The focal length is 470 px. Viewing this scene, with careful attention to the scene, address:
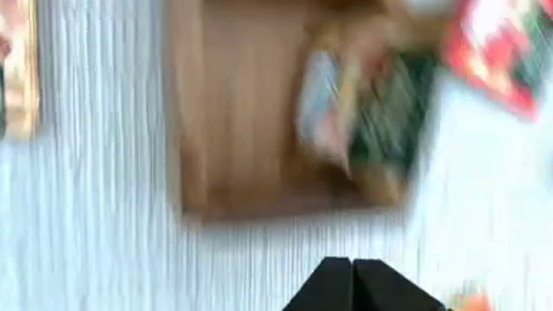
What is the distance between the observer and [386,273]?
0.09 meters

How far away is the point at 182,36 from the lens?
183 millimetres

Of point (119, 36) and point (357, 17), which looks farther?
point (357, 17)

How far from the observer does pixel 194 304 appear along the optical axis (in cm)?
21.0

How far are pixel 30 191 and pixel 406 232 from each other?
17.7 centimetres

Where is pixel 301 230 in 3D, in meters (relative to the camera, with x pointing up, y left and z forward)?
(-0.036, -0.012, 0.223)

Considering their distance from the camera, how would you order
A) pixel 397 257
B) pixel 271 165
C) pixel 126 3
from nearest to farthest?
1. pixel 126 3
2. pixel 271 165
3. pixel 397 257

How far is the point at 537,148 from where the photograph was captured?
0.27 m

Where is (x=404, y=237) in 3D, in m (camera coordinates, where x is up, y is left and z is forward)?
(-0.044, -0.069, 0.244)

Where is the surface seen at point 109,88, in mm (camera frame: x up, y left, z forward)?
(26, 64, 186)

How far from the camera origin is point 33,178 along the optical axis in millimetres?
182

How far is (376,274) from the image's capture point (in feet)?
0.29

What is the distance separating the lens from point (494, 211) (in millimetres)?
263

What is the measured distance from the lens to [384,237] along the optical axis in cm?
23.9

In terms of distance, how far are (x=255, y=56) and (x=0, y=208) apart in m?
0.12

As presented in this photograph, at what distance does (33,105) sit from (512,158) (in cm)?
24.3

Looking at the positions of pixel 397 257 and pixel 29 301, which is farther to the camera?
pixel 397 257

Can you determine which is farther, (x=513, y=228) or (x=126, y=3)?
(x=513, y=228)

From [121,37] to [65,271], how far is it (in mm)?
96

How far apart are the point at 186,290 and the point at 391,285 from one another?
0.474 feet

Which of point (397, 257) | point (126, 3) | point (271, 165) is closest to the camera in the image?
point (126, 3)

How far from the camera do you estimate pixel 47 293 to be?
0.19 meters

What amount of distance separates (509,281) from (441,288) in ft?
0.17
